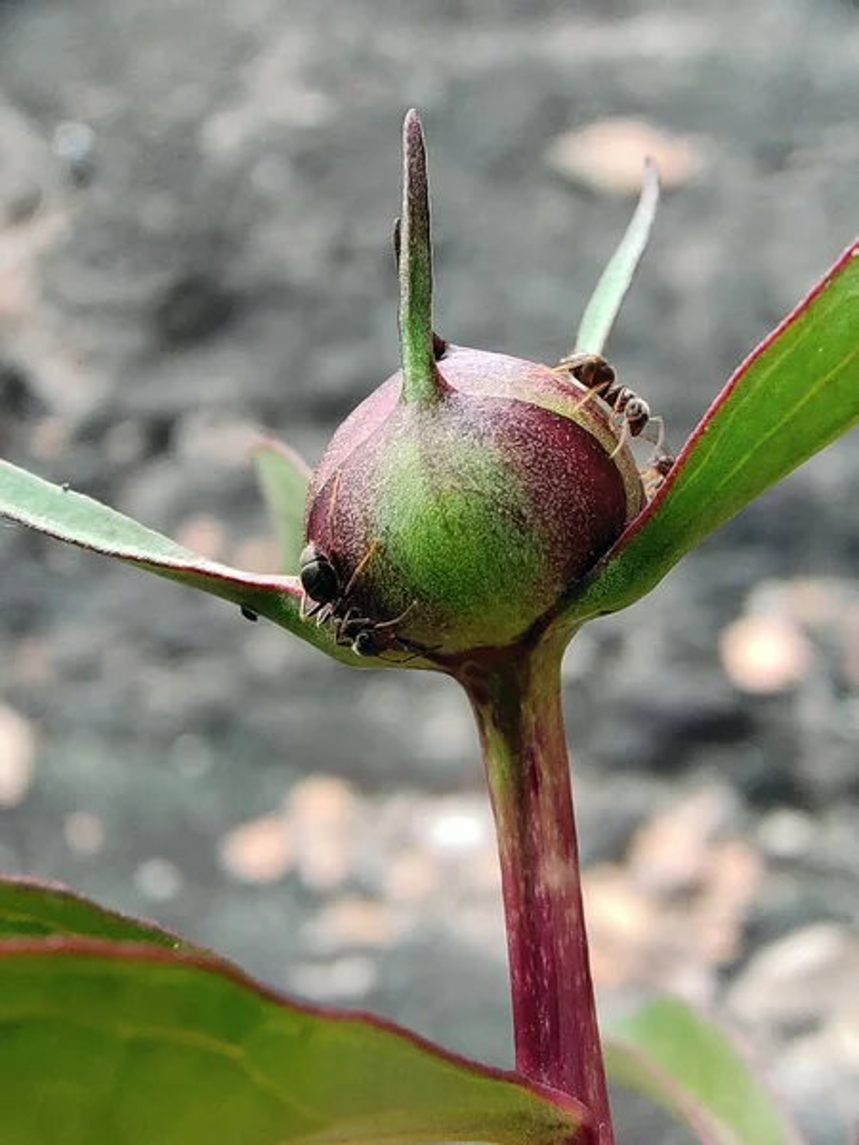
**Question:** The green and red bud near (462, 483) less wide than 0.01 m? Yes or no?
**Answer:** No

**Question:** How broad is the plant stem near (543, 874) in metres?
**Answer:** The true width of the plant stem near (543, 874) is 0.005 m.

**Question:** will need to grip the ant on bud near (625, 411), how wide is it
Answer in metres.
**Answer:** Width-wise, the ant on bud near (625, 411) comes in at 0.002 m.

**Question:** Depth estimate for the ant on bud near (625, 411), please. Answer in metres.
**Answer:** The ant on bud near (625, 411) lies at roughly 0.147 m from the camera.

